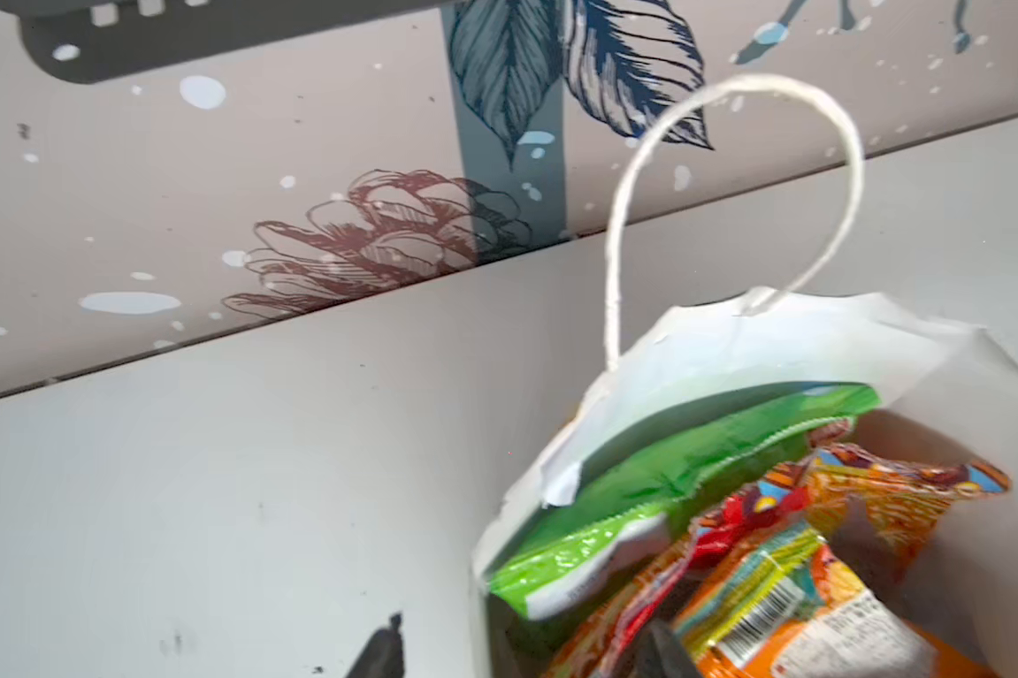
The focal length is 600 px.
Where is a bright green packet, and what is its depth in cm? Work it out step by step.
Location: (634, 507)
Edge pixels: (500, 597), (828, 384)
Size in pixels = sqrt((828 - 500)**2 + (597 - 384)**2) = 391 px
True size ~ 15.8 cm
Distance from the camera = focal length * true size / size in pixels = 600 * 15.8 / 391 = 24.2 cm
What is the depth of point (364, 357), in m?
0.498
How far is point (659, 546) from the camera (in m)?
0.234
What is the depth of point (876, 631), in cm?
21.9
